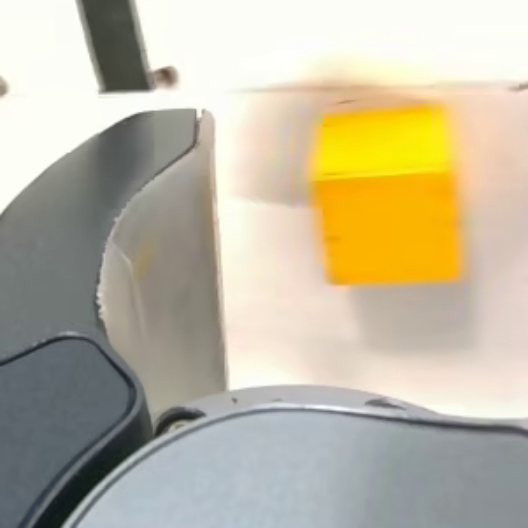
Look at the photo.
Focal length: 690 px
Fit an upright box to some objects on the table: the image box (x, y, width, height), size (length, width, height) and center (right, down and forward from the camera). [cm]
- yellow cube: [312, 103, 151, 181]; [4.1, 3.9, 4.0]; [3.9, -2.4, 21.7] cm

